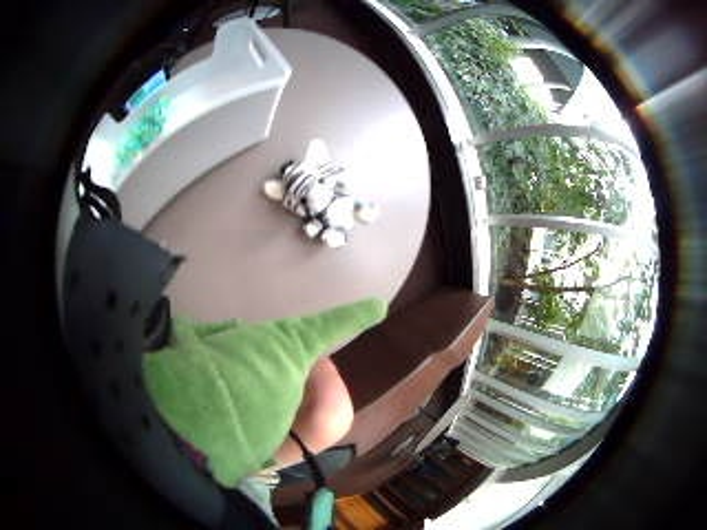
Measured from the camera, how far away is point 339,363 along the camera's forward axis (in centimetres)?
81.4

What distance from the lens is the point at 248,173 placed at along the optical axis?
0.236m

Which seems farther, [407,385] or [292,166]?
[407,385]

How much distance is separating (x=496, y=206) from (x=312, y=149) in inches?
58.89

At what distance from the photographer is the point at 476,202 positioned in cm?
100.8

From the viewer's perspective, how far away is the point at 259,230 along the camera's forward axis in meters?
0.263

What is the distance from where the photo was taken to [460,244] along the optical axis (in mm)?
1291

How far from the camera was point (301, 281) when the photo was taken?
313mm

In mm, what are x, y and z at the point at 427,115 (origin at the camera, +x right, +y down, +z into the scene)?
(611, -1245, 1128)

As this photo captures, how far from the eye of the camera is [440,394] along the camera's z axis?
2098 millimetres

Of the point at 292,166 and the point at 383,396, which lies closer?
the point at 292,166

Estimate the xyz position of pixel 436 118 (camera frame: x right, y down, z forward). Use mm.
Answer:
(630, -1119, 1020)

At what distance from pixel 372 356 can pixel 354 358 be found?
0.100 meters

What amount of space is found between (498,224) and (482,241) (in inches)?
8.33

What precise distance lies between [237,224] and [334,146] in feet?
0.793

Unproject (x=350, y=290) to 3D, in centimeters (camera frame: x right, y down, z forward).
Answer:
(-2.0, 7.9, 37.1)

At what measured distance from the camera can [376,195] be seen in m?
0.374

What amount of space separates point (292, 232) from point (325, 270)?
0.100 metres

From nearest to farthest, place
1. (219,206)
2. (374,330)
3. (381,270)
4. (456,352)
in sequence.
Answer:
(219,206), (381,270), (456,352), (374,330)

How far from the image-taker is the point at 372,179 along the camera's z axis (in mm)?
361

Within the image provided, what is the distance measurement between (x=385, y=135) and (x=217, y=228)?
423 millimetres

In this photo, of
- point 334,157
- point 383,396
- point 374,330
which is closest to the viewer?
point 334,157

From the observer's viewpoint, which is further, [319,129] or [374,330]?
[374,330]
